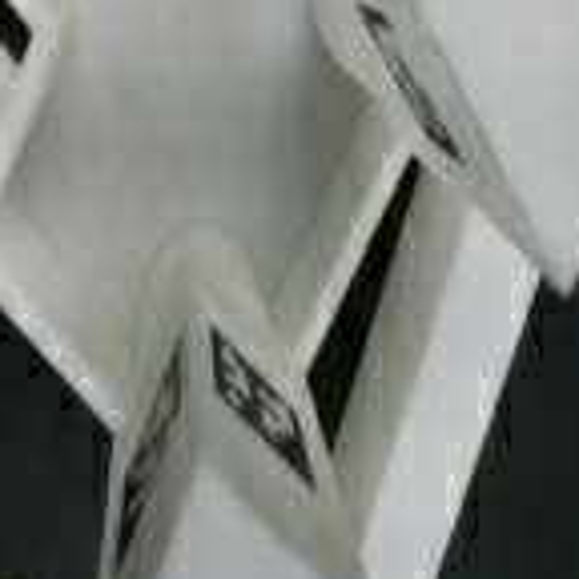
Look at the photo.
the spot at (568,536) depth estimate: 20.4 cm
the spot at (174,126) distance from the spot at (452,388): 7.7 cm
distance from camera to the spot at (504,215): 8.9 cm
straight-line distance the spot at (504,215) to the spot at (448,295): 6.2 cm
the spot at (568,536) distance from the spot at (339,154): 10.5 cm
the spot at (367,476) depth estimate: 16.0 cm
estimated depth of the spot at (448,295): 15.0 cm
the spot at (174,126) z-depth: 16.0 cm
